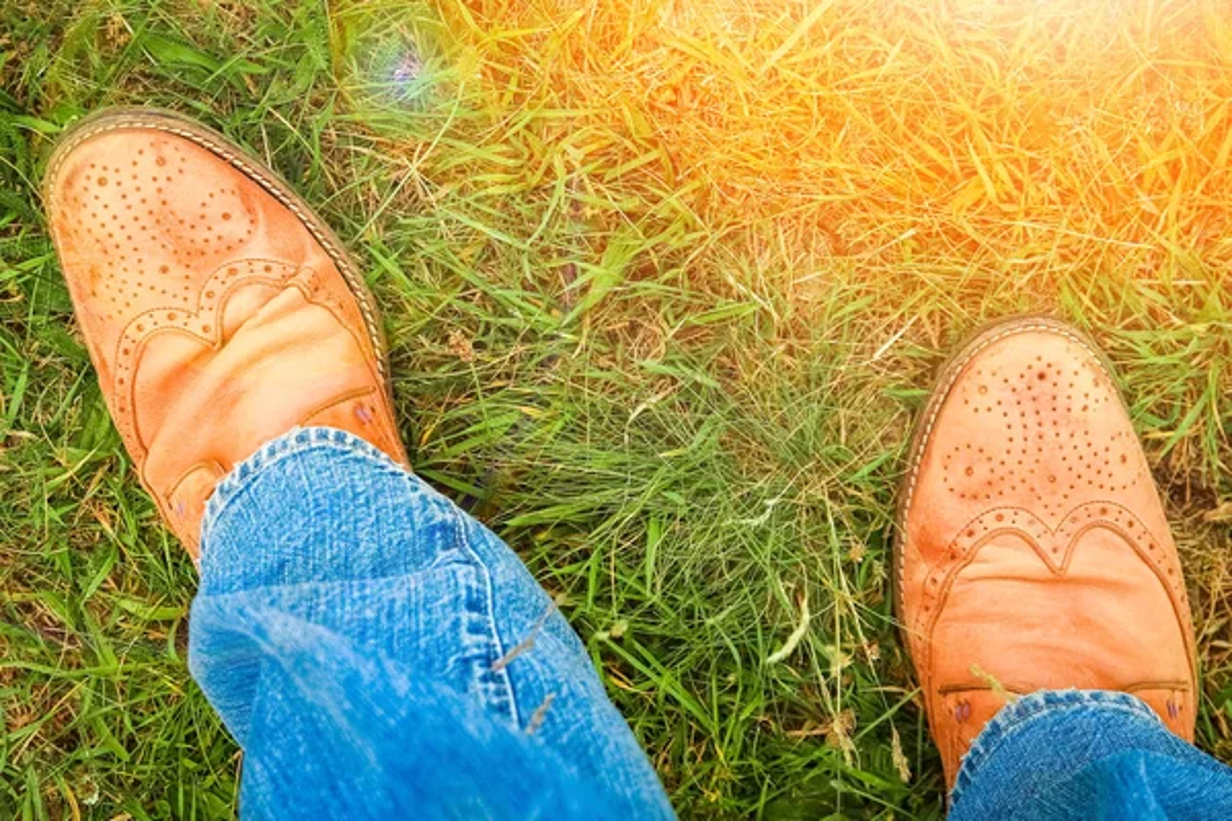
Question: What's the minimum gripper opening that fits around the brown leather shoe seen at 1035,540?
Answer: about 104 millimetres

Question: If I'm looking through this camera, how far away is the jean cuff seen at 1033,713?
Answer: about 581 millimetres

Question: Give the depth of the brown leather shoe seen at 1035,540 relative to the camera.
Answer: about 620 millimetres

